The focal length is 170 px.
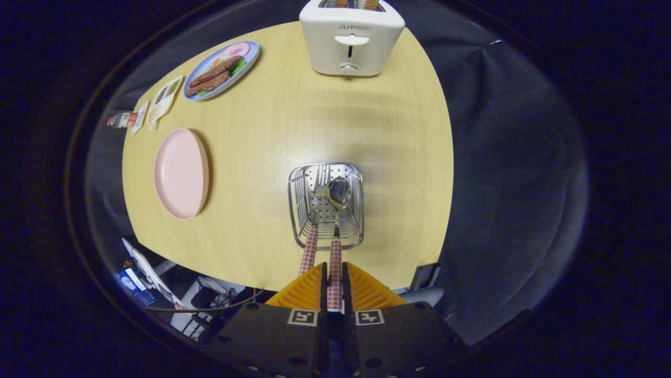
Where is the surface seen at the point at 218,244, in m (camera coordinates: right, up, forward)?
(-0.267, -0.128, 0.284)

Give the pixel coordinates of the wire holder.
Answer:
(355,210)

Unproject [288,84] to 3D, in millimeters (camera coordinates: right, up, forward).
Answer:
(-97, 234, 242)

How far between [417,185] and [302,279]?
0.256m

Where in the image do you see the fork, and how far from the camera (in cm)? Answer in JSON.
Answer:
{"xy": [309, 251], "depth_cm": 15.3}

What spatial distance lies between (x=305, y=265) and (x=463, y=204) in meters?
0.948

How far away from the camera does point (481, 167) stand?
576 mm

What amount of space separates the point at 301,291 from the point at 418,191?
266 mm

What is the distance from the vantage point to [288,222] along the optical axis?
28.4 centimetres

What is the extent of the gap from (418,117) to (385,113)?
66 mm

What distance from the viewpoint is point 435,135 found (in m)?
0.266

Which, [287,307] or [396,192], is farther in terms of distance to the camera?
[396,192]

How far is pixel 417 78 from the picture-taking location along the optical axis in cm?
24.0

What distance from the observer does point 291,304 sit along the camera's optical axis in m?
0.076

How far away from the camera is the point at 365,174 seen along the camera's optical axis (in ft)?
0.904

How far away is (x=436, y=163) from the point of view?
0.905ft

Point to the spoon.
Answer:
[338,197]

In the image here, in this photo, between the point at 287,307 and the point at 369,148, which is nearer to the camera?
the point at 287,307

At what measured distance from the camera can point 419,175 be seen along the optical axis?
0.279 metres

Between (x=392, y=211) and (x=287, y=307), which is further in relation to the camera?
(x=392, y=211)
